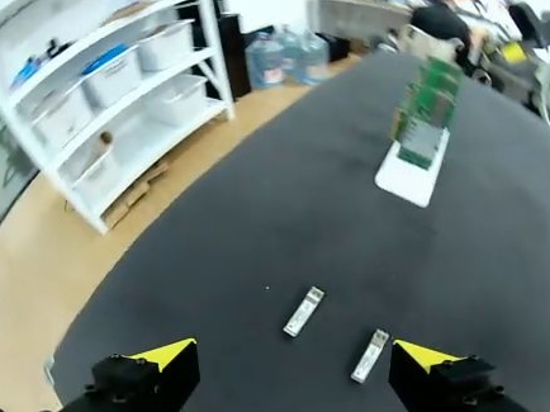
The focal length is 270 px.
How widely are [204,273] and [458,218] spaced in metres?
0.35

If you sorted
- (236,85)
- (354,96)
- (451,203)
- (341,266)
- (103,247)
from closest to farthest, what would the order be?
(341,266), (451,203), (354,96), (103,247), (236,85)

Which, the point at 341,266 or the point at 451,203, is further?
the point at 451,203

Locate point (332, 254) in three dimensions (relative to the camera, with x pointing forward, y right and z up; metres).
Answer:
(0.301, 0.067, -0.055)

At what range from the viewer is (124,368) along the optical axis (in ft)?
0.21

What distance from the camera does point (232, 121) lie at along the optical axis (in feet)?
6.02

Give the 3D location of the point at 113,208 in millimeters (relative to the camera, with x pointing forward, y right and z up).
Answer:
(1387, -964, 19)

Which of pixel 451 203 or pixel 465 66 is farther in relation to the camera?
pixel 465 66

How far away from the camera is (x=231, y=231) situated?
336 mm

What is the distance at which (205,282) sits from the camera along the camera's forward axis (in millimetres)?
296

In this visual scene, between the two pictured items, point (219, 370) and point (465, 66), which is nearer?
point (219, 370)

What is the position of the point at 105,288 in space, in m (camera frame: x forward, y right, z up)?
(0.303, -0.237, -0.103)

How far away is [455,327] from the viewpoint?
223mm

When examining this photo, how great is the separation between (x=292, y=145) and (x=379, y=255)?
0.23m

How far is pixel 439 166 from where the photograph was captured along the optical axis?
371 millimetres

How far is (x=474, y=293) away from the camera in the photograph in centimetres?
24.2

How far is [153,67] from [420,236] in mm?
1512

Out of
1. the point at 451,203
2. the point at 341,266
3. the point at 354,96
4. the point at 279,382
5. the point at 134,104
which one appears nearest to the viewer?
the point at 279,382

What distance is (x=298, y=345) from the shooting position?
0.24 meters

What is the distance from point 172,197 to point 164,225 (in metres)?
1.18

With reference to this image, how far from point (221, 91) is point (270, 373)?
174.7 cm

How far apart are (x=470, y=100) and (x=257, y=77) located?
6.008 feet

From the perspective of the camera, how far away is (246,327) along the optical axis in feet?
0.85
